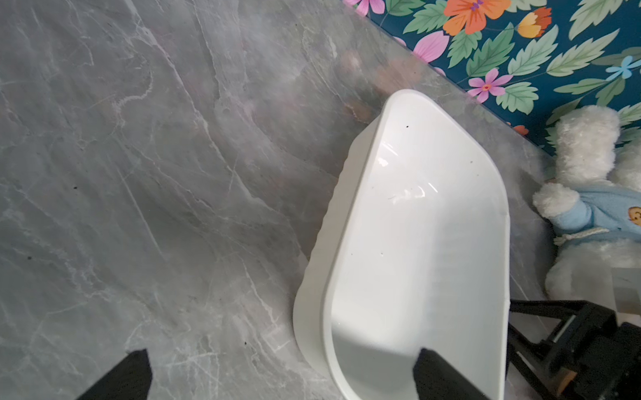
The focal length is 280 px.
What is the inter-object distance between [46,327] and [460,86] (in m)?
0.58

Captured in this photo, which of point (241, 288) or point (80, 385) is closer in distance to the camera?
point (80, 385)

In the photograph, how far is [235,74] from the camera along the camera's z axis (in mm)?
246

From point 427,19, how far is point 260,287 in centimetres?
40.8

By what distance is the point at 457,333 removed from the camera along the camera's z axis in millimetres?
261

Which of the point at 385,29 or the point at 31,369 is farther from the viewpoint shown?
the point at 385,29

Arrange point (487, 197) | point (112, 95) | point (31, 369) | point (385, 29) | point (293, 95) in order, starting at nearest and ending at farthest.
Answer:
point (31, 369), point (112, 95), point (293, 95), point (487, 197), point (385, 29)

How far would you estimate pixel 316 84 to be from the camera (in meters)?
0.30

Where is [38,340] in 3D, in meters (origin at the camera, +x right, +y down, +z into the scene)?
(-0.153, 0.072, 0.129)

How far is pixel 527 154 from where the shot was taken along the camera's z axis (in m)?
0.52

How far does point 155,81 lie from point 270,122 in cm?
9.7

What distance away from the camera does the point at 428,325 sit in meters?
0.28

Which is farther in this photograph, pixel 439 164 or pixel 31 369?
pixel 439 164

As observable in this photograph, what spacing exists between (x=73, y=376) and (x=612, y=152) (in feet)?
2.24

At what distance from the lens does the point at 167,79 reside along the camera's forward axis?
21.1 centimetres

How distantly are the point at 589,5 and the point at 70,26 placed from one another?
561 millimetres

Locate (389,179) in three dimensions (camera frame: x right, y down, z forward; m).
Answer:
(0.071, -0.019, 0.307)

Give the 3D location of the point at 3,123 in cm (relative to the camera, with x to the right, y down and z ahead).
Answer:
(-19.4, -4.4, 14.7)

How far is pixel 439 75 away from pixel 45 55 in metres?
0.45

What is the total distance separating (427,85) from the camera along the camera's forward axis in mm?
406

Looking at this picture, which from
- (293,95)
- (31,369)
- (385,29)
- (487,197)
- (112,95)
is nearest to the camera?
(31,369)

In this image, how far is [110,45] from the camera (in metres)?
0.20

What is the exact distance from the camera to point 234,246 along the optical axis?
201 mm
